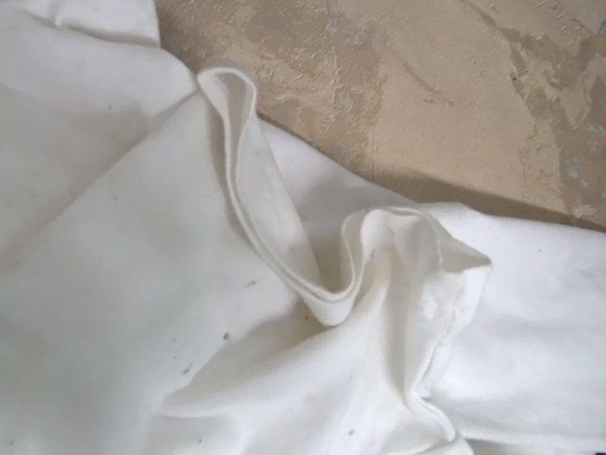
From the lens, point <308, 92> is about 228 millimeters away.
The range from the camera to point <264, 80> is 218 millimeters.
Point <527, 278> sits 254 millimeters from the camera.
Judging by eye, point <595, 81> is 334 millimeters from the camera.
Between point <224, 236> and point <517, 223>, the more distant from the lens is point <517, 223>.
The camera depth at point <453, 308> is 171 millimeters.
The vector from point <595, 81> to point <453, 308> has a length of 234 millimeters.
